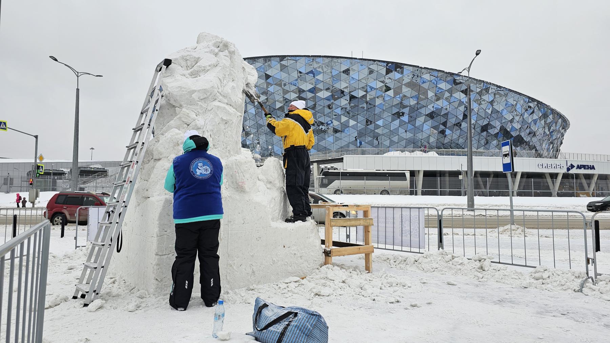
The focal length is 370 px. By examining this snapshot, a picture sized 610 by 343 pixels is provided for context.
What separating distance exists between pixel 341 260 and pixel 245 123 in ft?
164

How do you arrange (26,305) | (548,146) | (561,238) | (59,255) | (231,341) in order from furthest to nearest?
(548,146)
(561,238)
(59,255)
(231,341)
(26,305)

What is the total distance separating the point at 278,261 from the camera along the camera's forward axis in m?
5.24

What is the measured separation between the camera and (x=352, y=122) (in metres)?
51.5

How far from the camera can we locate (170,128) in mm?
5125

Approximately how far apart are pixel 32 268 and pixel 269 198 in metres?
3.53

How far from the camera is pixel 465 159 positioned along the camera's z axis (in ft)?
130

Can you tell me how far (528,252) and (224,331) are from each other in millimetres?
8146

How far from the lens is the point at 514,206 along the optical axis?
86.9ft

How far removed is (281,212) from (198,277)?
1.75 m

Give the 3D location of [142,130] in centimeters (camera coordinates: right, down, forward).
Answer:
(-214, -54, 484)

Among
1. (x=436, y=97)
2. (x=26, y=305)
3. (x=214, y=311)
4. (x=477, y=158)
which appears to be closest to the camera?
(x=26, y=305)

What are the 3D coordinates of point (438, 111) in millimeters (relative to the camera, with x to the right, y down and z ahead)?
(18606, -8322, 51281)

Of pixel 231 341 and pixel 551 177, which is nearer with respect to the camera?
pixel 231 341

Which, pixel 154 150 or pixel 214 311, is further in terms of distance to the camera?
pixel 154 150

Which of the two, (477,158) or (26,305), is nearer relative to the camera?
(26,305)

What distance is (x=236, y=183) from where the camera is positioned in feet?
16.5

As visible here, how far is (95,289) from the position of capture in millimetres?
4246

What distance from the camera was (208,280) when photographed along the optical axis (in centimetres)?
421

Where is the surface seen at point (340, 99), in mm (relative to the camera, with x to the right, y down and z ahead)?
(4905, -10045, 50906)

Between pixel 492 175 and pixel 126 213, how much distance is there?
43287mm

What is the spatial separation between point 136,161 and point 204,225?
4.44 ft

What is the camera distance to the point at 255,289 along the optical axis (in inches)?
190
